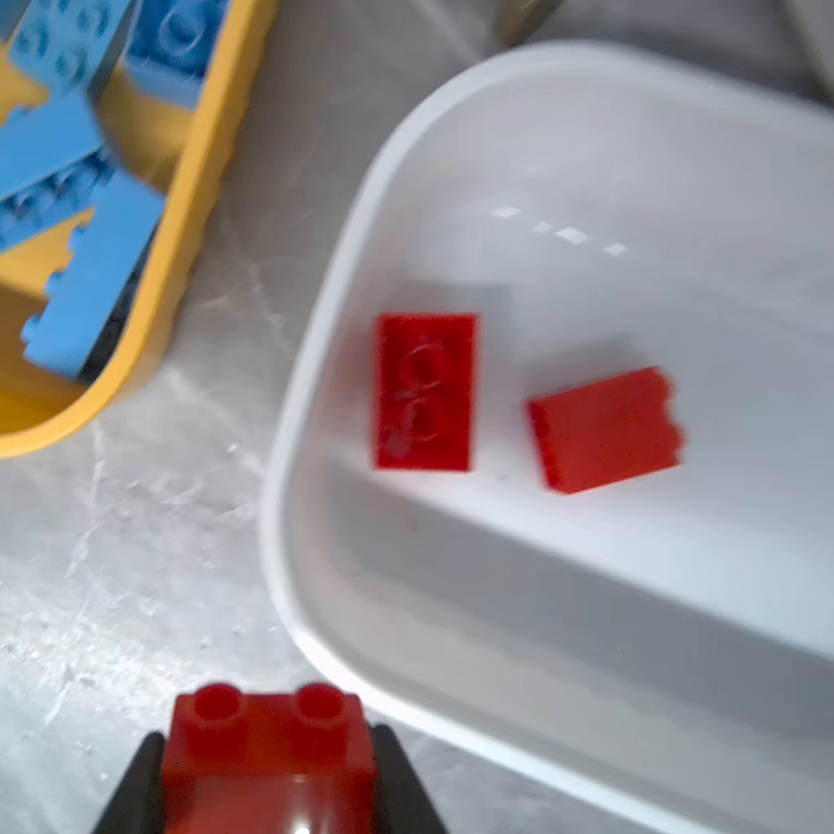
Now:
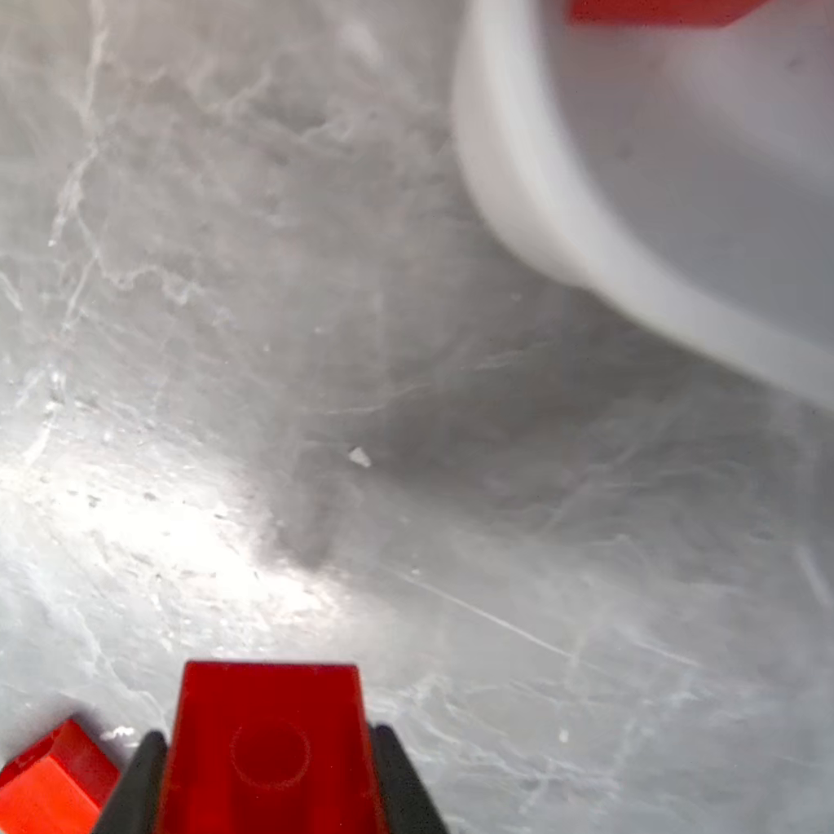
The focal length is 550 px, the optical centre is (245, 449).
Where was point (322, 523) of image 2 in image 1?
hidden
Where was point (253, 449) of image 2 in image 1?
hidden
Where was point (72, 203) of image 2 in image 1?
[81, 555]
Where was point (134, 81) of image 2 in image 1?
[120, 487]
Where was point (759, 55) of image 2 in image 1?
[482, 474]
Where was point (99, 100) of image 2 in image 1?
[99, 497]
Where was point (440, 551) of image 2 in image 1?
hidden
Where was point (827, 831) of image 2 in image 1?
out of view
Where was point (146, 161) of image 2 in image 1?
[126, 532]
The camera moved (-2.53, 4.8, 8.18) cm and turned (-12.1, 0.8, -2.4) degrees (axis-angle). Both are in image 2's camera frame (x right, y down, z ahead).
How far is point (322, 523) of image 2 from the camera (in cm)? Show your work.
In image 1: hidden, so can't triangulate
Estimated depth ≈ 15.1 cm
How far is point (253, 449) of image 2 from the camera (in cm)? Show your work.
In image 1: hidden, so can't triangulate
Estimated depth ≈ 14.8 cm
